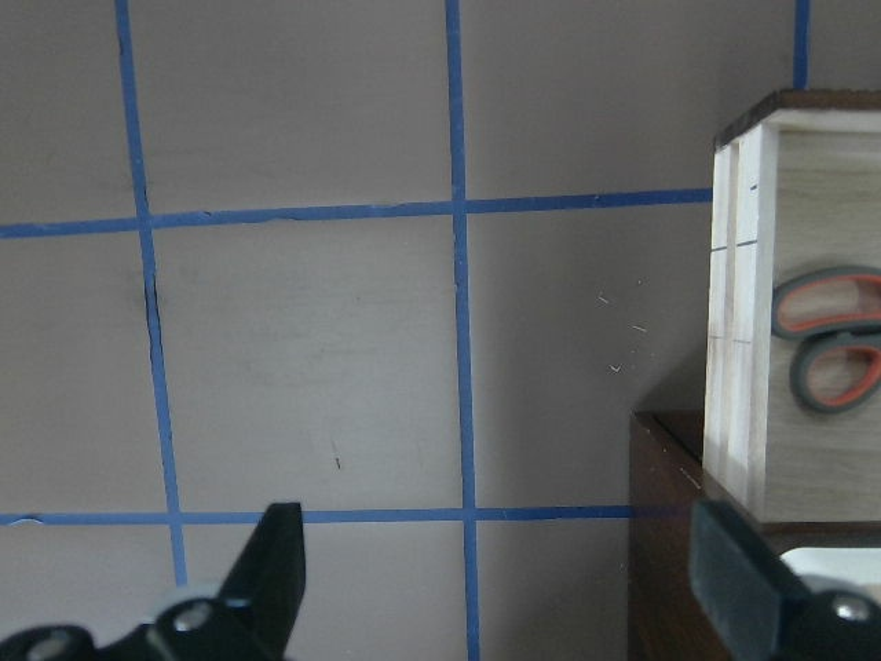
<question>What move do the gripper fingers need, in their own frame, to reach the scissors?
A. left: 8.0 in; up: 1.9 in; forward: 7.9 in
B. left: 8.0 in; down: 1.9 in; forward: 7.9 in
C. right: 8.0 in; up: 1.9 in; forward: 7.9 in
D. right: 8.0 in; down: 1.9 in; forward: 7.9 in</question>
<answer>C</answer>
